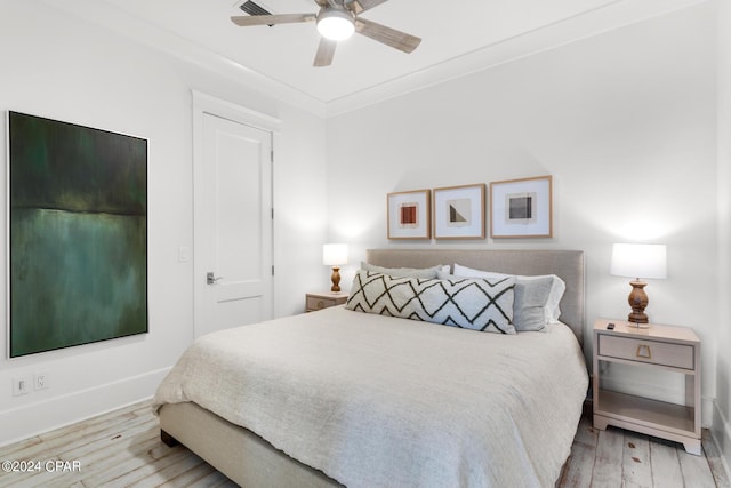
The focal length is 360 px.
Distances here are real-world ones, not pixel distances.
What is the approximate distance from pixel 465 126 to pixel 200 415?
2.94 meters

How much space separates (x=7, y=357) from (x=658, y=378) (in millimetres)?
4042

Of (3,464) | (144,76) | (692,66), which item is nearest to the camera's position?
(3,464)

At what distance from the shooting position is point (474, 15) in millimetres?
2549

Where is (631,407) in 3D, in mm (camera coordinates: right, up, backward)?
(1676, -1031, -2299)

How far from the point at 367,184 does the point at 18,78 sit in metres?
2.76

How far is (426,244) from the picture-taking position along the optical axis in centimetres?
351

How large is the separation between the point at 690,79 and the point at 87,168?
3.97 m

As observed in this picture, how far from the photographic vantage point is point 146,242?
2.74 meters

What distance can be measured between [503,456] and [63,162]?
9.52ft

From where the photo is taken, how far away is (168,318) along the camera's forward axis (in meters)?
2.91

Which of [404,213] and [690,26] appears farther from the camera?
[404,213]

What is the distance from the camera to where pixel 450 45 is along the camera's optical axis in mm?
2945

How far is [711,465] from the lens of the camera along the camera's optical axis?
1.91m

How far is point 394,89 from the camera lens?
3.64 meters

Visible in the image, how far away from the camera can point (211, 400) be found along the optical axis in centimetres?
177

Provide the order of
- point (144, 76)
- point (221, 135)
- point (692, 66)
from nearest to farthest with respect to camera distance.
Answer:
point (692, 66), point (144, 76), point (221, 135)

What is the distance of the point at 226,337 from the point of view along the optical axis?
2062 millimetres

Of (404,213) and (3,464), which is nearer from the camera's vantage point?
(3,464)

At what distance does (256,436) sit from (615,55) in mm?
3253

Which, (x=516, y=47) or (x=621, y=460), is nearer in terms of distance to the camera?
(x=621, y=460)

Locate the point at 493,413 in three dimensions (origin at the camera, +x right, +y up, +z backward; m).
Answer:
(0.44, -0.58, -1.25)

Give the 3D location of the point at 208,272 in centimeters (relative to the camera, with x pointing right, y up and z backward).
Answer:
(-136, -25, -316)
